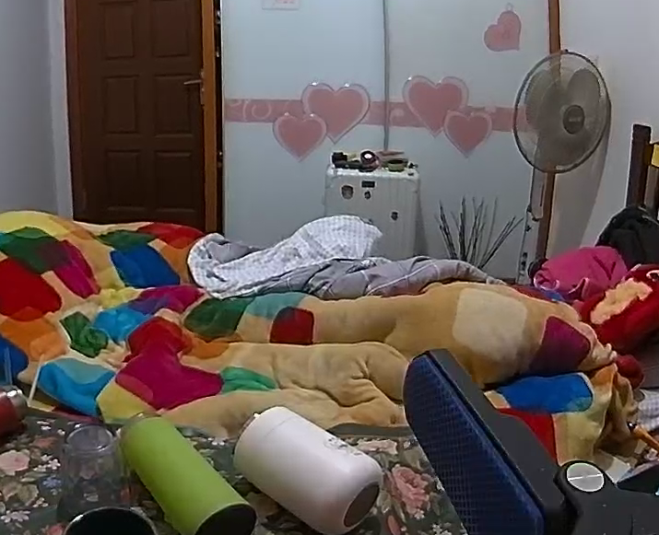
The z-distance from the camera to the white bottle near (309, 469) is 0.49 metres.
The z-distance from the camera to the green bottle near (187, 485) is 0.47 metres.
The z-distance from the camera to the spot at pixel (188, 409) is 0.79 metres.
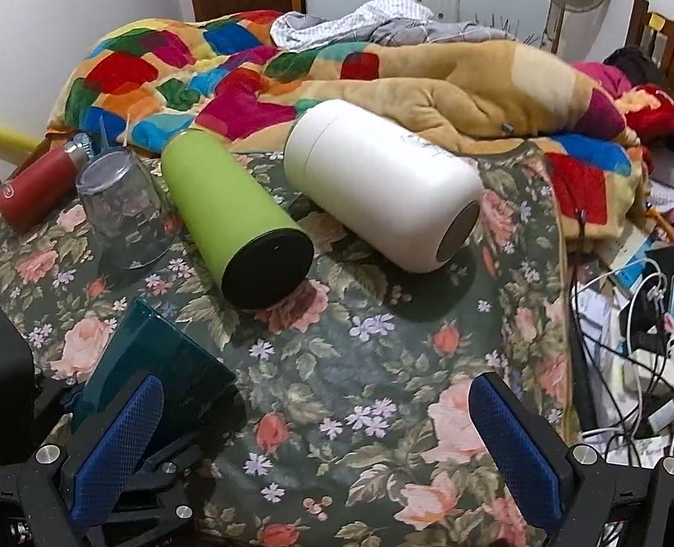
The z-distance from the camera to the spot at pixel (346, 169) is 0.23 metres.
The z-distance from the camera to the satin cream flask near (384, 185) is 0.21 metres.
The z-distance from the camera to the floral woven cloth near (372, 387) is 0.21 metres.
